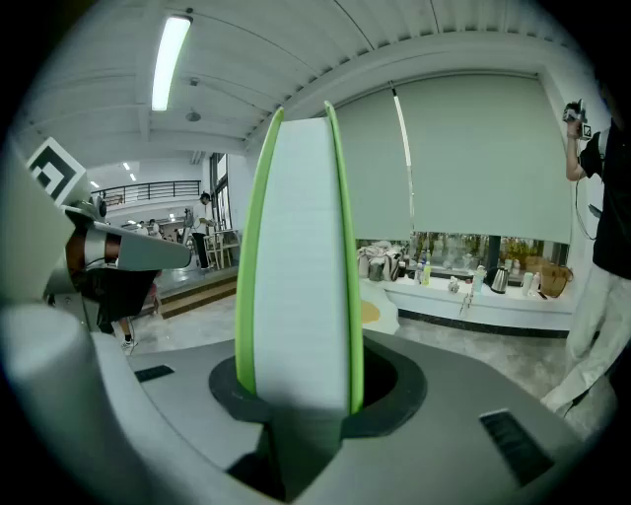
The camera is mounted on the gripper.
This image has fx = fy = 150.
[request] How far does the camera sit from the book @ (301, 257) (cm)?
[reply] 6cm
[request] The surface at (449, 235) is how far from the camera (cm)?
[reply] 126cm
[request] Estimate depth: the surface at (442, 212). [cm]
[reply] 112cm
